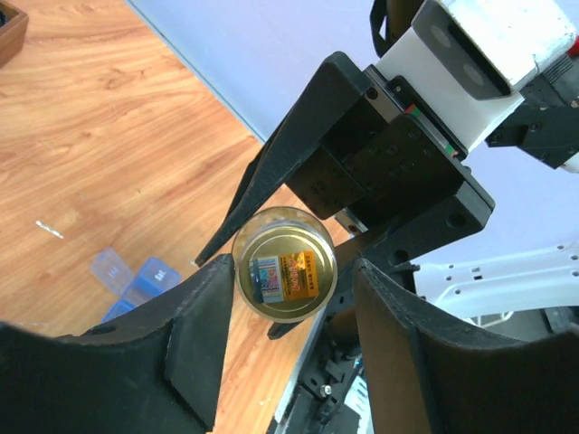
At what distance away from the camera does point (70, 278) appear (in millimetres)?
319

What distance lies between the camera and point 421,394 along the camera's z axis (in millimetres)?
70

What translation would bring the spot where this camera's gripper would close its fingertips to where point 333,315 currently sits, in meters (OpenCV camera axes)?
(0.055, 0.117, 0.356)

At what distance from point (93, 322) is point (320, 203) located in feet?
0.789

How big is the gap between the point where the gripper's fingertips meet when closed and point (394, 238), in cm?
5.3

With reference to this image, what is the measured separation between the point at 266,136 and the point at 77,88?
14.37 inches

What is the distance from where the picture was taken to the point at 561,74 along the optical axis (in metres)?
0.108

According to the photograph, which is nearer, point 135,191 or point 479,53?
point 479,53

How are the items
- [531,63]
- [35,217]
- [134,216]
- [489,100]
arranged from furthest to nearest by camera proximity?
[134,216] → [35,217] → [489,100] → [531,63]

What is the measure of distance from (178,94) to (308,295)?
20.30 inches

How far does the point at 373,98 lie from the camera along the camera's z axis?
16.2cm

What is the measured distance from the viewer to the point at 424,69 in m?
0.150

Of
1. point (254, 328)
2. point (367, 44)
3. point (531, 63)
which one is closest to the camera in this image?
point (531, 63)

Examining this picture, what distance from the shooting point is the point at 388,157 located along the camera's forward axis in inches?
6.68

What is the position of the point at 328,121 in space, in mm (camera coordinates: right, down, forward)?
(15, -43, 154)

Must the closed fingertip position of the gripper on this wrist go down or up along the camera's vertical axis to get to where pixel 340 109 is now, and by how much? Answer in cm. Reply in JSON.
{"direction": "up", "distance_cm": 6.5}

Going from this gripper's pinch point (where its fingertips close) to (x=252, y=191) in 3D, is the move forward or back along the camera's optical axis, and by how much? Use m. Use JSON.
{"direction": "forward", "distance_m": 0.022}

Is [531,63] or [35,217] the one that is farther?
[35,217]

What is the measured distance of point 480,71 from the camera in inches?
4.88

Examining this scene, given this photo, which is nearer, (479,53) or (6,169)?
(479,53)

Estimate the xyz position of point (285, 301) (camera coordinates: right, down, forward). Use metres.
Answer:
(-0.004, 0.031, 0.137)

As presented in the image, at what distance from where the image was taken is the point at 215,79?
703mm

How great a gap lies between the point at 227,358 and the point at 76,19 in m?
0.509

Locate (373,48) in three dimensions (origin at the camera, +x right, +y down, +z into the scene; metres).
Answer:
(0.129, -0.285, 0.582)

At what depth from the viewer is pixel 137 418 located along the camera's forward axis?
66 mm

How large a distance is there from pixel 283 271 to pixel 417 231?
0.226ft

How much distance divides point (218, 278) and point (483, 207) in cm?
11.7
